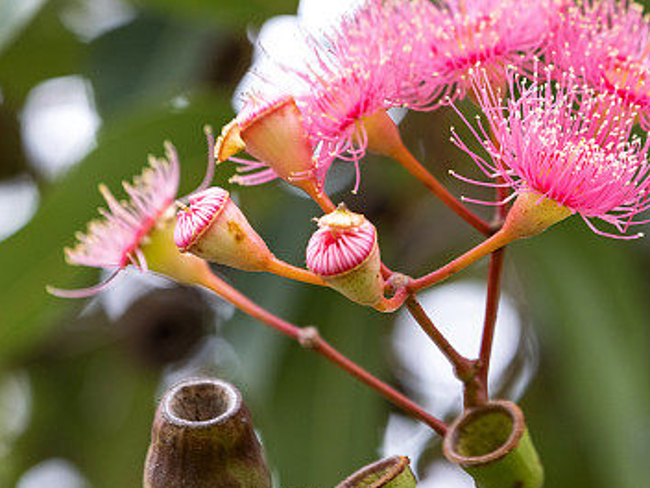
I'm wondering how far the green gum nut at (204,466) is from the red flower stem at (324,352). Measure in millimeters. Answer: Around 26 mm.
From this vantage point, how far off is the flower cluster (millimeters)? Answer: Looks like 348 mm.
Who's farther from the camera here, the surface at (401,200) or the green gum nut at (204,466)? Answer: The surface at (401,200) is further.
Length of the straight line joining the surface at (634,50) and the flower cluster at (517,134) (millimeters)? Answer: Just about 32 mm.
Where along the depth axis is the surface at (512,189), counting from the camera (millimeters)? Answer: Maybe 350 mm.
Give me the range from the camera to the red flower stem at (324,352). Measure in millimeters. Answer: It's about 349 mm away.
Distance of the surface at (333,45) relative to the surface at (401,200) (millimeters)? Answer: 240 mm or so.
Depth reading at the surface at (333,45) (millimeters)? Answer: It's about 370 mm away.
